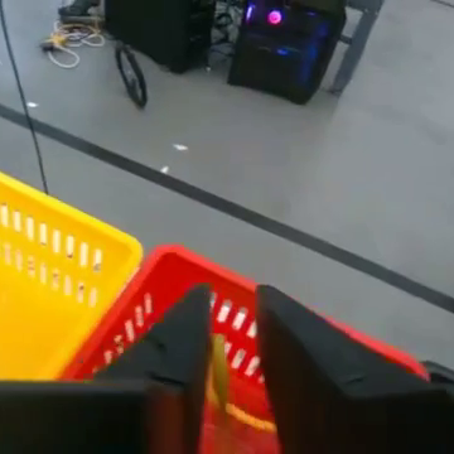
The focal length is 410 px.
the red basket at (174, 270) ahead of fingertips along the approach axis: 5 centimeters
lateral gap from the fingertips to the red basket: 2 centimeters left
